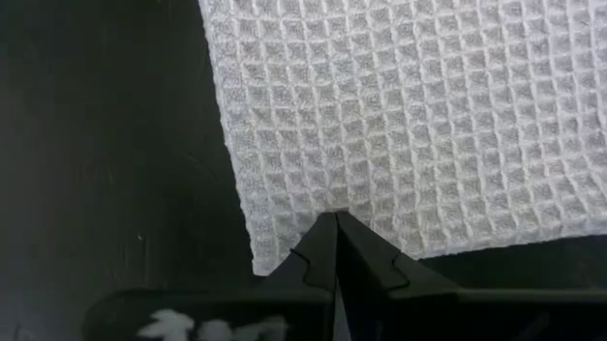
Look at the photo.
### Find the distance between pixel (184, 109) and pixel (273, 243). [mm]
54 millimeters.

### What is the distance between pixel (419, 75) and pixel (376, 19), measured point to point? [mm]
24 millimeters.

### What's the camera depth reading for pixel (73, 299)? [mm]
107 millimeters.

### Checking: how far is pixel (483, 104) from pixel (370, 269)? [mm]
79 millimeters.

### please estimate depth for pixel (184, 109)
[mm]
105 millimeters.

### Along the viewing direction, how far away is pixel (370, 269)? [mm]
66 millimeters.

